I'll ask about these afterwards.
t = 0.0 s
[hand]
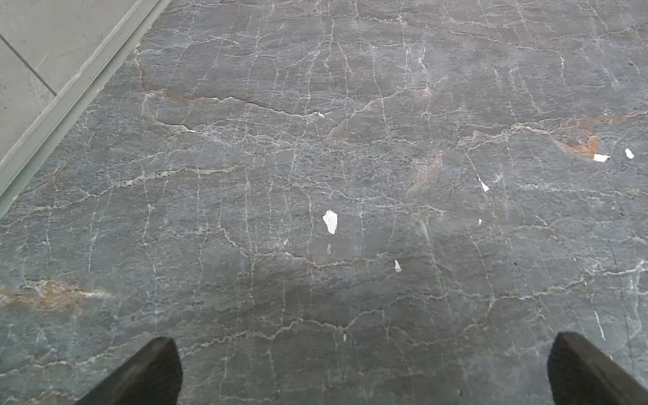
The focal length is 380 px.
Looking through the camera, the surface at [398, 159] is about 177 mm away.
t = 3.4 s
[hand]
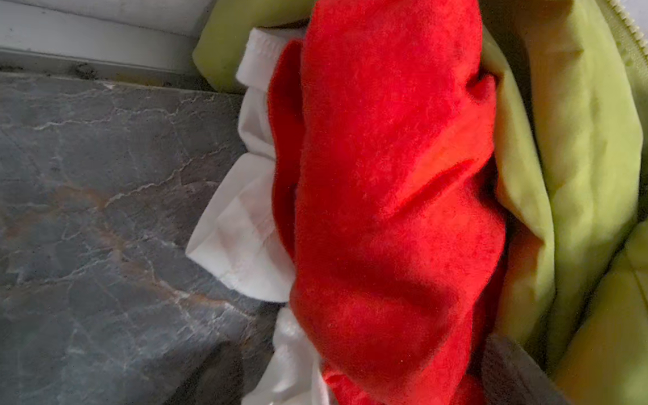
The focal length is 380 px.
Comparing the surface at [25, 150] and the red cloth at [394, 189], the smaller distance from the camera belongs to the red cloth at [394, 189].
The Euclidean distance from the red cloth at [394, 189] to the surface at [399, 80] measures 25 mm.
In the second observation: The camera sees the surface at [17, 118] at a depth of 128 mm.
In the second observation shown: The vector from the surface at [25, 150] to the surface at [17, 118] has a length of 10 mm.
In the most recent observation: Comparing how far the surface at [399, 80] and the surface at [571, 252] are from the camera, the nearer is the surface at [399, 80].
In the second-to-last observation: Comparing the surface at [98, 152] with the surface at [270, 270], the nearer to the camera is the surface at [270, 270].
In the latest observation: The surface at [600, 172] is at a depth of 114 mm.
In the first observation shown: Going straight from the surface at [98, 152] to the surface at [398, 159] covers 148 mm.
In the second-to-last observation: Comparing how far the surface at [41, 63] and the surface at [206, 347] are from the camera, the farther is the surface at [41, 63].
